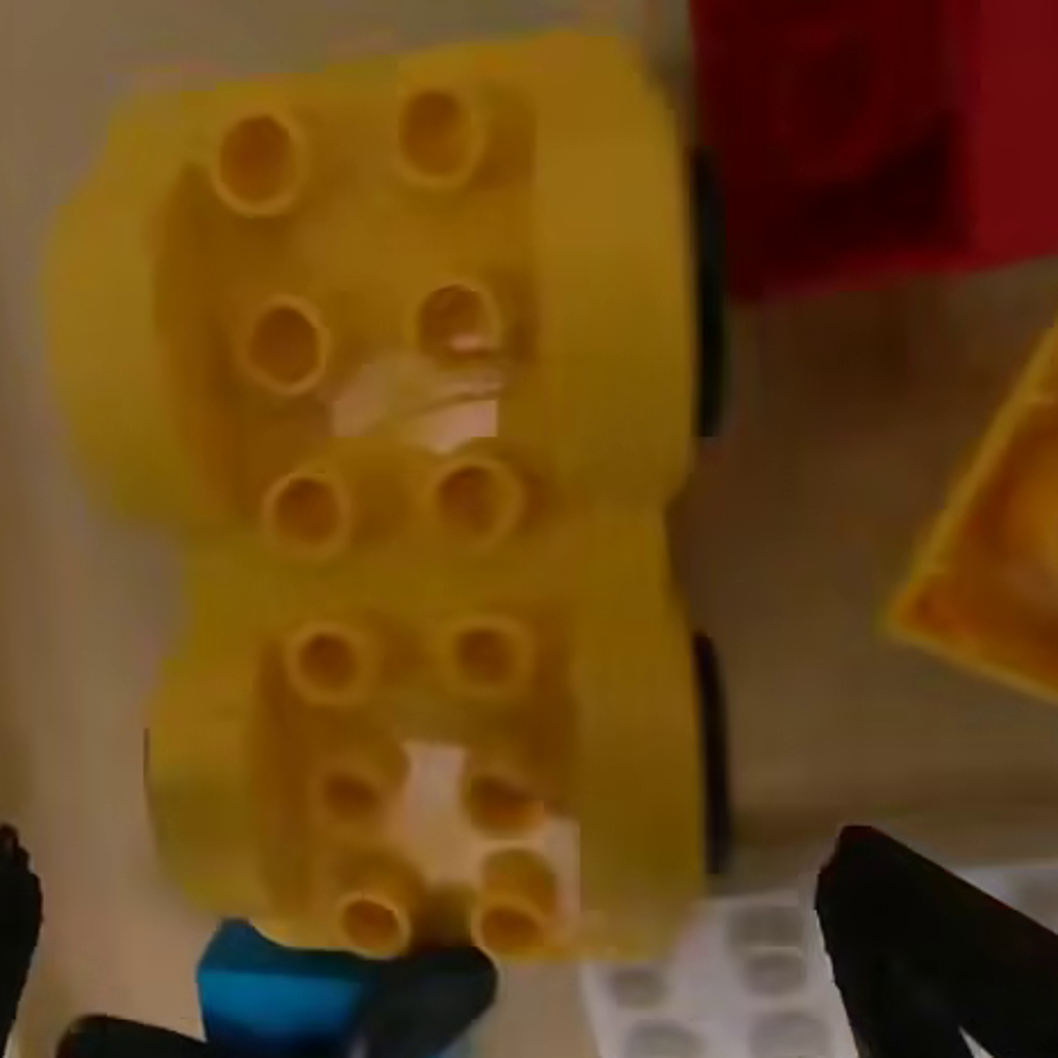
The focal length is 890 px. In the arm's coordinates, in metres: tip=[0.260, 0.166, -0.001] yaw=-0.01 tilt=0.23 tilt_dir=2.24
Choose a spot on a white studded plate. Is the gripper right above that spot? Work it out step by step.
White studded plate: pixel (692, 979)
Going straight down, the gripper lands at: (427, 854)
Error right in the image ≈ 0.033 m
Error up in the image ≈ -0.027 m
Image right, in the arm's axes = (cos(yaw), sin(yaw)) = (cos(-0.01), sin(-0.01)) = (1.000, -0.010)
Image up, in the arm's axes = (-sin(yaw), cos(yaw)) = (0.010, 1.000)
Move = error right × image right + error up × image up = 0.033 × (1.000, -0.010) + (-0.027) × (0.010, 1.000) = (0.033, -0.027) m
Goal = tip + move = (0.260, 0.166) + (0.033, -0.027) = (0.293, 0.139) m
Length of the move = √(0.033² + (-0.027)²) = 0.043 m
Lined up (within 0.02 m)? 0.043 ≥ 0.02, so no
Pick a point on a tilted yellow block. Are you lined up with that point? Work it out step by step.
Tilted yellow block: pixel (1036, 524)
Going straight down, the gripper lands at: (427, 854)
Error right in the image ≈ 0.057 m
Error up in the image ≈ 0.040 m
Image right, in the arm's axes = (cos(yaw), sin(yaw)) = (cos(-0.01), sin(-0.01)) = (1.000, -0.010)
Image up, in the arm's axes = (-sin(yaw), cos(yaw)) = (0.010, 1.000)
Move = error right × image right + error up × image up = 0.057 × (1.000, -0.010) + 0.040 × (0.010, 1.000) = (0.057, 0.039) m
Goal = tip + move = (0.260, 0.166) + (0.057, 0.039) = (0.317, 0.205) m
Length of the move = √(0.057² + 0.039²) = 0.069 m
Lined up (within 0.02 m)? 0.069 ≥ 0.02, so no
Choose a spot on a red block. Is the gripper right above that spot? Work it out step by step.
Red block: pixel (854, 135)
Going straight down, the gripper lands at: (427, 854)
Error right in the image ≈ 0.036 m
Error up in the image ≈ 0.072 m
Image right, in the arm's axes = (cos(yaw), sin(yaw)) = (cos(-0.01), sin(-0.01)) = (1.000, -0.010)
Image up, in the arm's axes = (-sin(yaw), cos(yaw)) = (0.010, 1.000)
Move = error right × image right + error up × image up = 0.036 × (1.000, -0.010) + 0.072 × (0.010, 1.000) = (0.037, 0.072) m
Goal = tip + move = (0.260, 0.166) + (0.037, 0.072) = (0.297, 0.238) m
Length of the move = √(0.037² + 0.072²) = 0.081 m
Lined up (within 0.02 m)? 0.081 ≥ 0.02, so no
